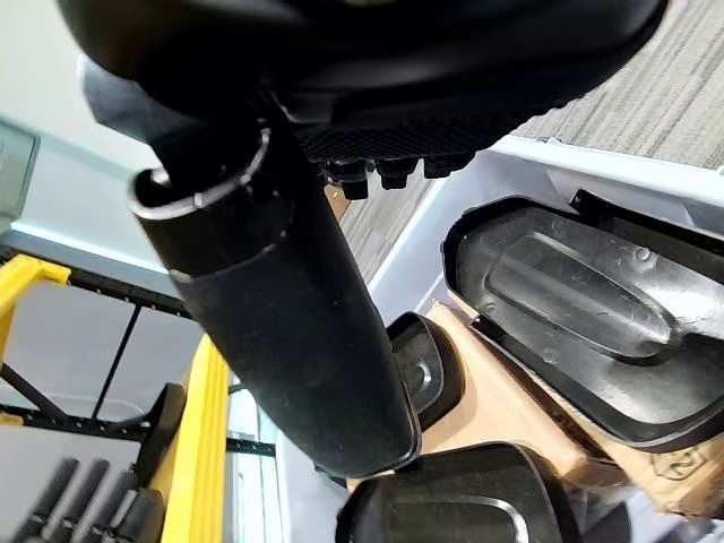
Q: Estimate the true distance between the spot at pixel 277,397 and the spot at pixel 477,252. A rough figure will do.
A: Around 35 cm.
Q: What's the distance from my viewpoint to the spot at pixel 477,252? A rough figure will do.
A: Around 39 cm.
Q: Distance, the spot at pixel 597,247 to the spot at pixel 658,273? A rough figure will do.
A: Around 5 cm.
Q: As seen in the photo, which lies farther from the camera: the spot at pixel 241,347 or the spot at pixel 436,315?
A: The spot at pixel 436,315.
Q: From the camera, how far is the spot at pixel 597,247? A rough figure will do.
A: Around 29 cm.
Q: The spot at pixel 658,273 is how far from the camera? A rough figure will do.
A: Around 25 cm.
